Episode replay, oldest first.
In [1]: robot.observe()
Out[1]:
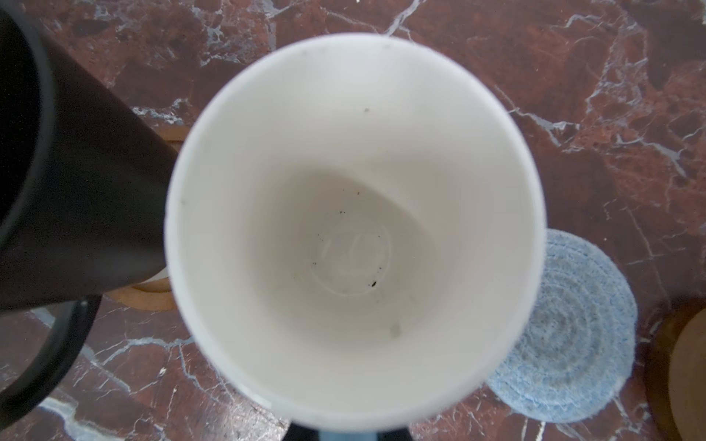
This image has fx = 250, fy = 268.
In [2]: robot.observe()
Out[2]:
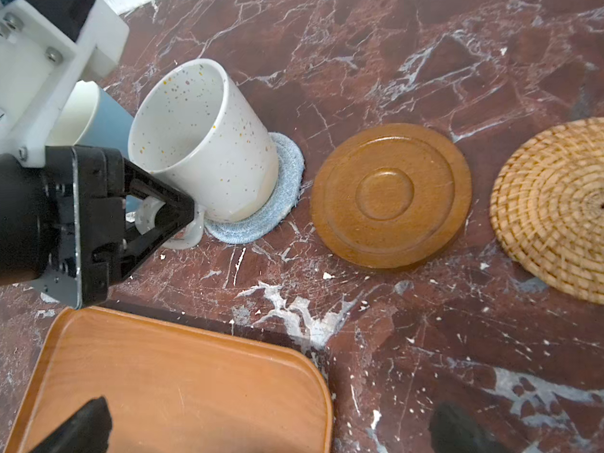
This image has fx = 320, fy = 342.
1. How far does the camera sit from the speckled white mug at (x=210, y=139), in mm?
196
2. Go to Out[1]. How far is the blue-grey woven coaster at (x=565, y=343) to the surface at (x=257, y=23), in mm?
293
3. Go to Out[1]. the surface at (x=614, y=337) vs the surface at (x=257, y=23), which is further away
surface at (x=257, y=23)
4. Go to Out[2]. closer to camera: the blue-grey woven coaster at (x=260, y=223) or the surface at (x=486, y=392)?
surface at (x=486, y=392)
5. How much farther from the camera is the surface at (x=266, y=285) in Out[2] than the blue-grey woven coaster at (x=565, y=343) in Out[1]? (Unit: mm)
110
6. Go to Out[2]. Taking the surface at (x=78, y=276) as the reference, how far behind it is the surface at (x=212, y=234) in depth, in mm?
167
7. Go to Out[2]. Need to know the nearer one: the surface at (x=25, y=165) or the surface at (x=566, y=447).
surface at (x=25, y=165)
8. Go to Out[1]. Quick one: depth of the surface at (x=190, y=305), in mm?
51
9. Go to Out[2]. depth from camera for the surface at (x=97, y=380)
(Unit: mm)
281
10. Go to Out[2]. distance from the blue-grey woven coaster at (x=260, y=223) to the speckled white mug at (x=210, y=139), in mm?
95
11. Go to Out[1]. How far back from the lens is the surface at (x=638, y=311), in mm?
159
